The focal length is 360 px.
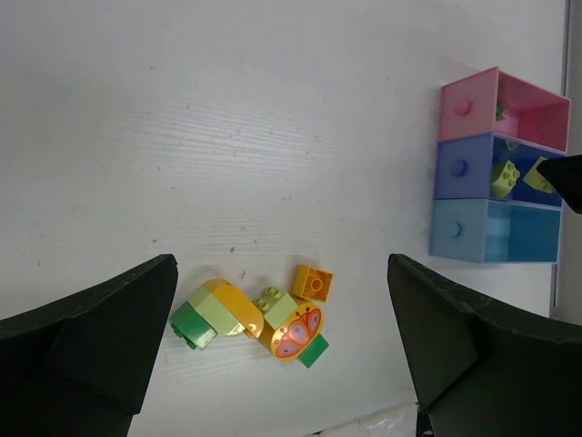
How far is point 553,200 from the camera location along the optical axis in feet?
1.586

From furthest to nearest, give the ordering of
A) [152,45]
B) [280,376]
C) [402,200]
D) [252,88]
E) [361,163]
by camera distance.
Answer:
[402,200] → [361,163] → [280,376] → [252,88] → [152,45]

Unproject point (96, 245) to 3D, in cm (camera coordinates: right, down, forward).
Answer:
(-16.0, 1.8, 28.7)

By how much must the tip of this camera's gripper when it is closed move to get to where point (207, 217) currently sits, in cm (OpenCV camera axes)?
(-7.3, -2.2, 17.8)

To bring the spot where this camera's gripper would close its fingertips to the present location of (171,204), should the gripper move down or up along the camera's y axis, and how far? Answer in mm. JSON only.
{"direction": "up", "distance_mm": 33}

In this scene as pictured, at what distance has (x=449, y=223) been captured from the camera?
0.436 metres

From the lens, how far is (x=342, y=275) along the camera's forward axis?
1.314ft

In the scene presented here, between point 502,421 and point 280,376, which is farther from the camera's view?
point 280,376

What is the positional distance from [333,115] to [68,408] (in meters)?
0.357

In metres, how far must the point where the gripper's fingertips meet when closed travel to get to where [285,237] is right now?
0.215

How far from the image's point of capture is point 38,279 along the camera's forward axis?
0.884ft

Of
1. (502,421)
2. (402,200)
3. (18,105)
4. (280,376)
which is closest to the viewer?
(502,421)

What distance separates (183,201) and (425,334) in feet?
0.838

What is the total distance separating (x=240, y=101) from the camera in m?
0.336

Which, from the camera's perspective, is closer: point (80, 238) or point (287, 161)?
point (80, 238)

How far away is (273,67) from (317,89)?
0.175 ft

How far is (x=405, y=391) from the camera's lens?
17.98 inches

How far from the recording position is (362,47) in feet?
1.311

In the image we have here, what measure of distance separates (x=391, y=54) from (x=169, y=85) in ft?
0.862

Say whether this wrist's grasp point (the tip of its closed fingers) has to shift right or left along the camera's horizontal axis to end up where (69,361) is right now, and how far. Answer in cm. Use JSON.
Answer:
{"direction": "left", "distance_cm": 4.6}

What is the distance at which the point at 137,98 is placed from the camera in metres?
0.295

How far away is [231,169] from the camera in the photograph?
0.336m

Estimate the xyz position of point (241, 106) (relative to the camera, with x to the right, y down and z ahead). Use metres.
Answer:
(-0.050, -0.111, 0.337)

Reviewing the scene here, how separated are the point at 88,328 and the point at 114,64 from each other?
0.269 m

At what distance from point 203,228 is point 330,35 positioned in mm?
246

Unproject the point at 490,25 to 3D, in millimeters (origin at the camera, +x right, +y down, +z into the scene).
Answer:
(281, -282, 502)

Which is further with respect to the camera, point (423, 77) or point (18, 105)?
point (423, 77)
